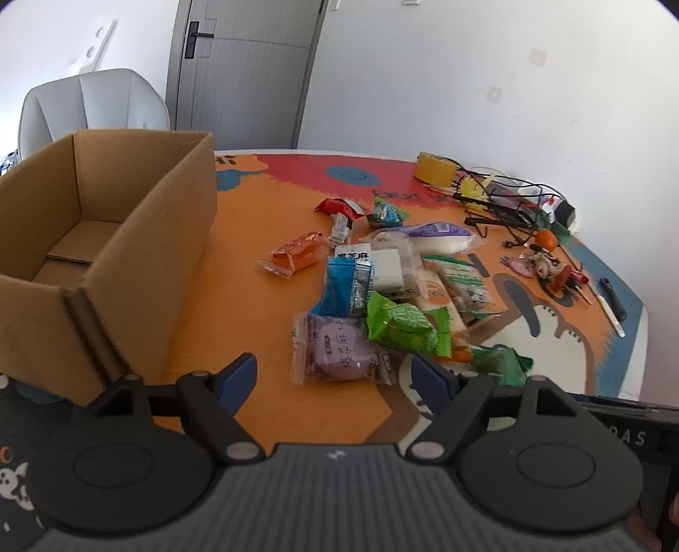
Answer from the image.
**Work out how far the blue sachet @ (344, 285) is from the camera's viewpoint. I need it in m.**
0.200 m

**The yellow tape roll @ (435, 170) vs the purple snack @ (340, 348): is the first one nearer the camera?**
no

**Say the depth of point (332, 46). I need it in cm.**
144.0 cm

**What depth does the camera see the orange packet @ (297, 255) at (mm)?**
260 mm

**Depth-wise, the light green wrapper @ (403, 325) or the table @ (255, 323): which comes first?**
the light green wrapper

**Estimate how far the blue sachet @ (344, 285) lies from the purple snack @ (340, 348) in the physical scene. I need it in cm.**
4.0 cm

